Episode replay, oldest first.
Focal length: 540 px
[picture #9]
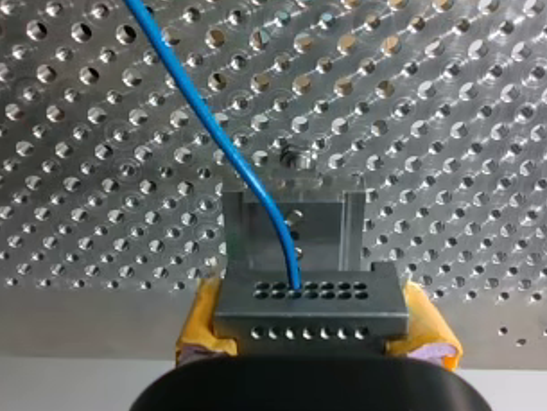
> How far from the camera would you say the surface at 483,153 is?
about 27.6 centimeters
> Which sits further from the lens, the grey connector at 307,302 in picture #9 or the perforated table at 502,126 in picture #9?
the perforated table
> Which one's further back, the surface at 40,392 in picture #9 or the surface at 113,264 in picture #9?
the surface at 40,392 in picture #9
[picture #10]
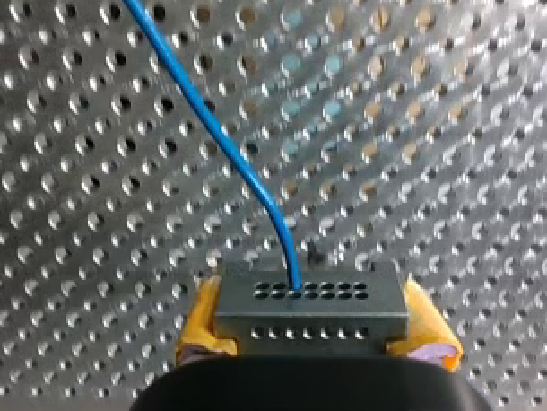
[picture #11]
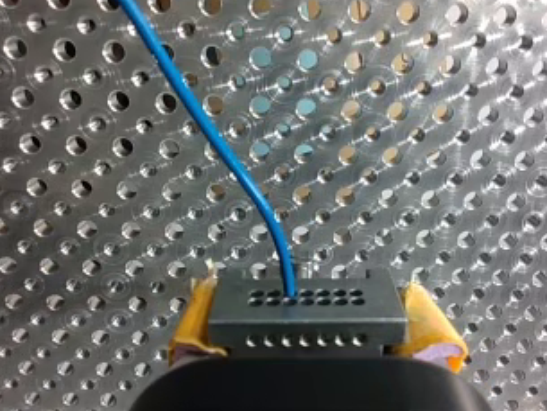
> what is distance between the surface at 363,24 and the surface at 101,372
about 21.8 centimeters
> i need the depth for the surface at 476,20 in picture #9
about 24.0 centimeters
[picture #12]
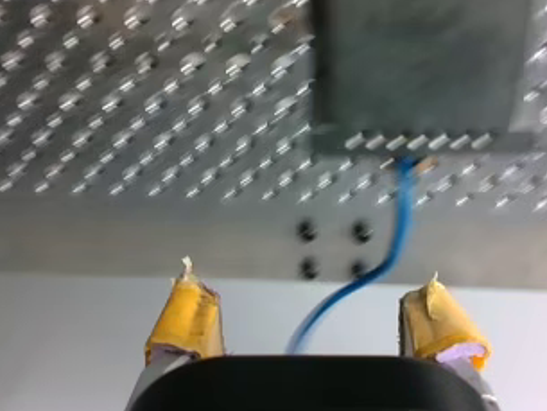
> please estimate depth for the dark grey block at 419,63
about 23.2 centimeters
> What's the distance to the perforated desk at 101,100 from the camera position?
about 25.8 centimeters
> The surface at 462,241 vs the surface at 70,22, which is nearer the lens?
the surface at 70,22
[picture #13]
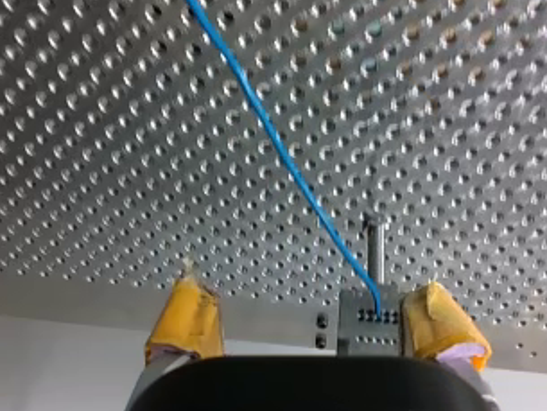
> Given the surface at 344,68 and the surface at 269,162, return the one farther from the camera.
the surface at 269,162
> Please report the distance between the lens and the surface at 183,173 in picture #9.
about 29.0 centimeters
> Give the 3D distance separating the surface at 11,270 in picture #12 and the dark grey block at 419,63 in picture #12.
about 26.5 centimeters
